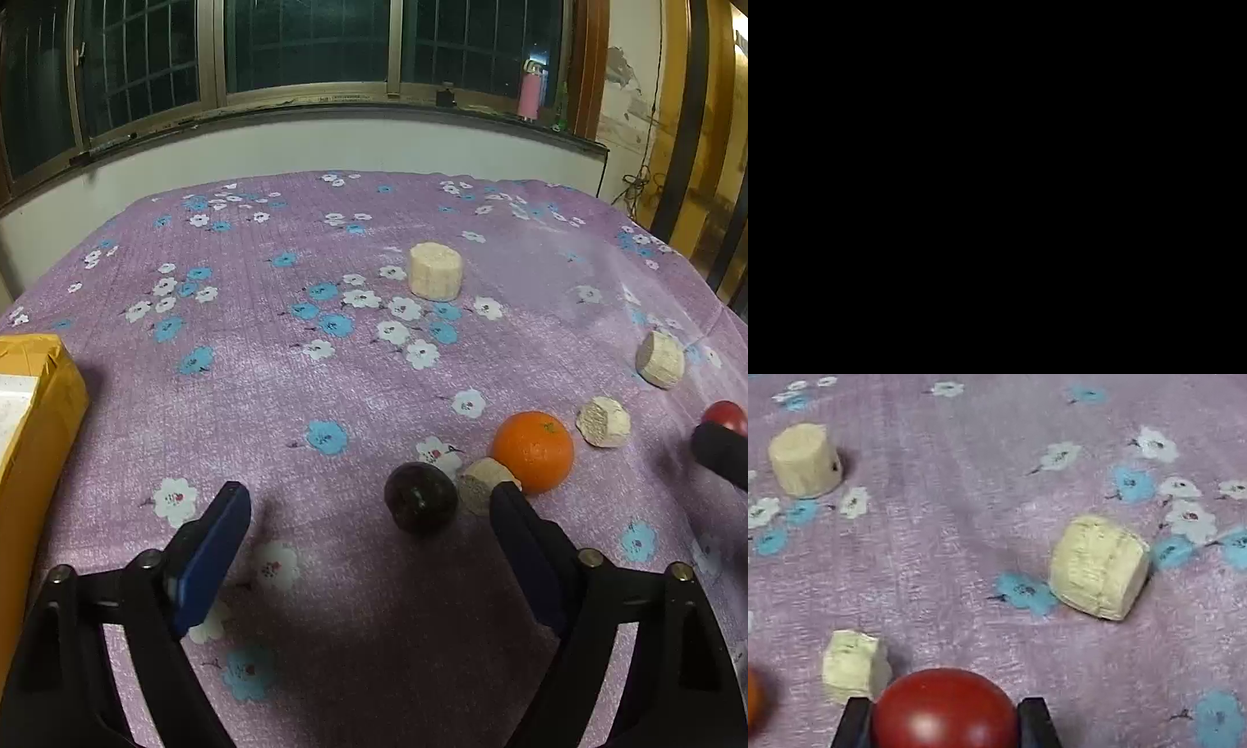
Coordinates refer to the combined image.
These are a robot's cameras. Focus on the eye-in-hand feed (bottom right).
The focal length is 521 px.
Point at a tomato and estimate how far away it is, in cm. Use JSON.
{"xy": [945, 730], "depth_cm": 9.8}
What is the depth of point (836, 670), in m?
0.157
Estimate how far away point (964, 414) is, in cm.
29.5
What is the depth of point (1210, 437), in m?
0.231
